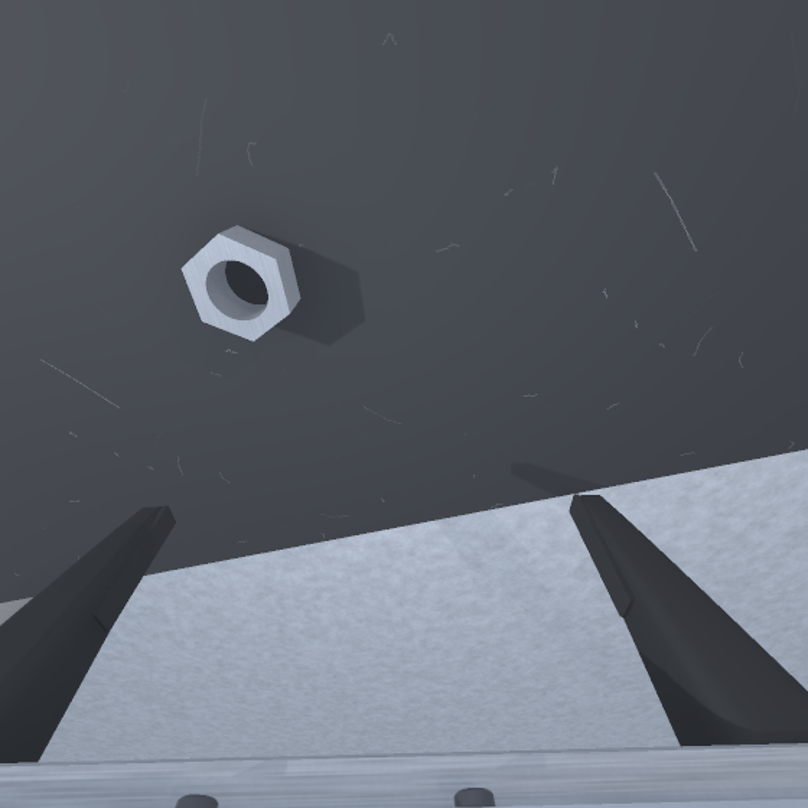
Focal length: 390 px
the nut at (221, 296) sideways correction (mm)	57 to the left
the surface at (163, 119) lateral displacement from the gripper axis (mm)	65 to the left
